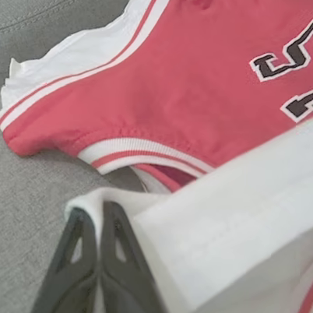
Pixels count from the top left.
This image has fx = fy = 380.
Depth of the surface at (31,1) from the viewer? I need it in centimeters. About 38.5 cm from the camera.
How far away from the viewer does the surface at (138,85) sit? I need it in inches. 8.6 in from the camera.
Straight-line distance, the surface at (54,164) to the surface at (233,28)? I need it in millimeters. ~145 mm
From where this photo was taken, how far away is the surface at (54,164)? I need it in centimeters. 20.0 cm.
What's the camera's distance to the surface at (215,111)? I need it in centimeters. About 20.4 cm from the camera.
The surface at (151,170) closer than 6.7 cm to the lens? no
